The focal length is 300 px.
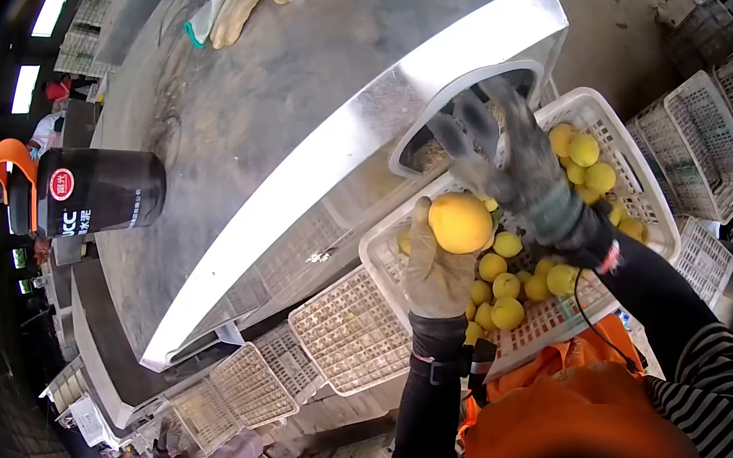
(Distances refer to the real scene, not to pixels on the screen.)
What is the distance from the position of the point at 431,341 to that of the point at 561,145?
0.481 m

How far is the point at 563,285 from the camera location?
0.516m

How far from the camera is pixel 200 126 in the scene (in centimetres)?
29.4

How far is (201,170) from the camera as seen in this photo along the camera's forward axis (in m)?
0.294

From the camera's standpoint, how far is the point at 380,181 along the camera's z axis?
710 millimetres

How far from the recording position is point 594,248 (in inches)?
9.15

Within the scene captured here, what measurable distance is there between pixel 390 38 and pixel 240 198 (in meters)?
0.192

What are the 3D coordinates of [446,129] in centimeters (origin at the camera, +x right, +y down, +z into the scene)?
(11.0, -14.3, 40.8)

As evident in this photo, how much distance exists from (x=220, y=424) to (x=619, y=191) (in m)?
1.691

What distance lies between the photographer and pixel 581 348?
0.395m

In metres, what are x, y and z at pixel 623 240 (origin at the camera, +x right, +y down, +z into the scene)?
(0.253, 0.007, 0.222)

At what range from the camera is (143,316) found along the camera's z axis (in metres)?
0.394

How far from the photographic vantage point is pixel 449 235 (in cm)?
32.4

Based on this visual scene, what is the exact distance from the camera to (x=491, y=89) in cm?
38.1

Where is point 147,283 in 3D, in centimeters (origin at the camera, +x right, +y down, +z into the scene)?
(-34.2, 7.5, 37.2)
